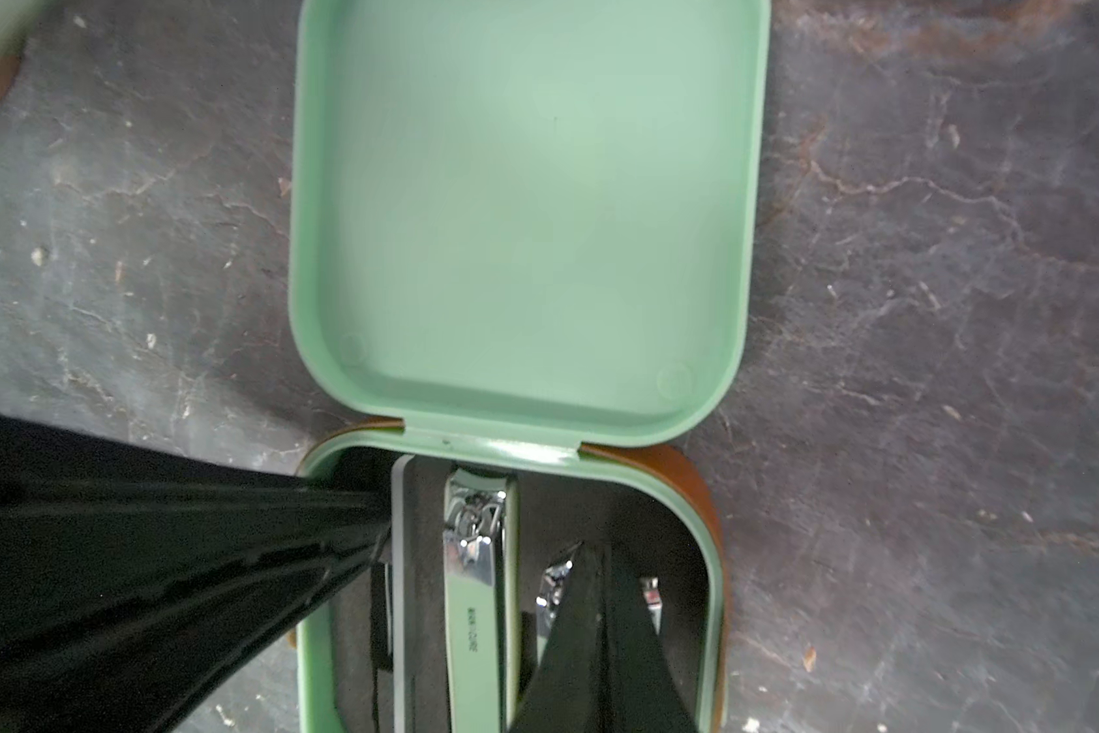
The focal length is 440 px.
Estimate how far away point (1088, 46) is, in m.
0.090
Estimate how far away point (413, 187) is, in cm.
11.0
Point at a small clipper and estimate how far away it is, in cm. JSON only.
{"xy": [482, 508], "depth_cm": 10.7}
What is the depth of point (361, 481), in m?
0.112
